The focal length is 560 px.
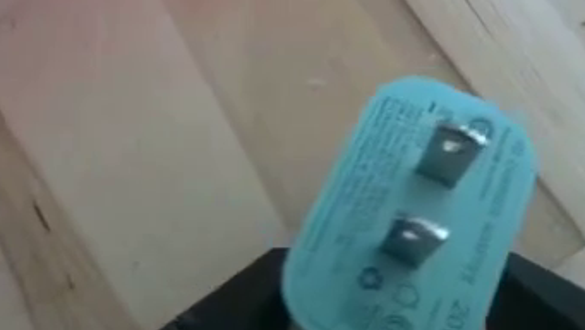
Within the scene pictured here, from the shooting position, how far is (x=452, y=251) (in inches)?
2.90

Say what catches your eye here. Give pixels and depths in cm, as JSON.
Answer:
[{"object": "pale teal cube", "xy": [410, 227], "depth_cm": 7.2}]

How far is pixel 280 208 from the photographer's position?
12.3cm

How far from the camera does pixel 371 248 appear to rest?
2.86 inches

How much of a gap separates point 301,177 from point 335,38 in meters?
0.037

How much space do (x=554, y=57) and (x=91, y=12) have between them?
0.375 ft

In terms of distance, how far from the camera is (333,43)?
13.8 centimetres

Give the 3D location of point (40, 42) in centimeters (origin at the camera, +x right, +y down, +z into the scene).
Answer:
(-5.9, -2.9, 14.0)

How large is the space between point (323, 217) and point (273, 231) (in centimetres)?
4.8

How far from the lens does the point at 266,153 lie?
0.128 m

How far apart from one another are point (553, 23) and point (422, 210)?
0.301 feet

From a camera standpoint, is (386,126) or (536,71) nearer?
(386,126)

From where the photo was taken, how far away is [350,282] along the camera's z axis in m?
0.071

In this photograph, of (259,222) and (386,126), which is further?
(259,222)

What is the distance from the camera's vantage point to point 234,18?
141 millimetres

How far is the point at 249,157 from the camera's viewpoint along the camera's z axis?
127mm

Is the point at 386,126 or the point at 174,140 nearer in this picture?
the point at 386,126

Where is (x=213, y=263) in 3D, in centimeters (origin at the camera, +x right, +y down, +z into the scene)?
(-1.6, 2.1, 11.9)
